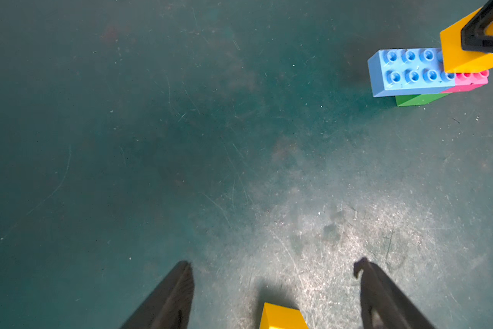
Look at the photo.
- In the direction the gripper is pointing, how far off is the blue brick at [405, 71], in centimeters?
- ~14.0 centimeters
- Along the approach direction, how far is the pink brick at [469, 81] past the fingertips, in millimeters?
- ~143 millimeters
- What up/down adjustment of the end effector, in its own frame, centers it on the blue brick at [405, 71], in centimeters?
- up 3.8 centimeters
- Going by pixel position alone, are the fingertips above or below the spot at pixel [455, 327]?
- above
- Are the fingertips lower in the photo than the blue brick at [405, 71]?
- yes
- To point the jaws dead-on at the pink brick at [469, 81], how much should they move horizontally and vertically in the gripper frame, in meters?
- right 0.158 meters, up 0.029 meters
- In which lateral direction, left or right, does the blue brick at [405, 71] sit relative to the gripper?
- right
